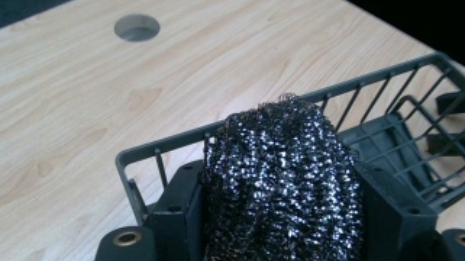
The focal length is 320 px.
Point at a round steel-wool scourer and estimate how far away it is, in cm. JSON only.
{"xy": [284, 228], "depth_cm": 7.9}
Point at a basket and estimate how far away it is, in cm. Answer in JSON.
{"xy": [461, 148], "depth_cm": 25.2}
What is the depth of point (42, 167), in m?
0.253
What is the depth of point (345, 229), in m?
0.081
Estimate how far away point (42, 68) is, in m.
0.306
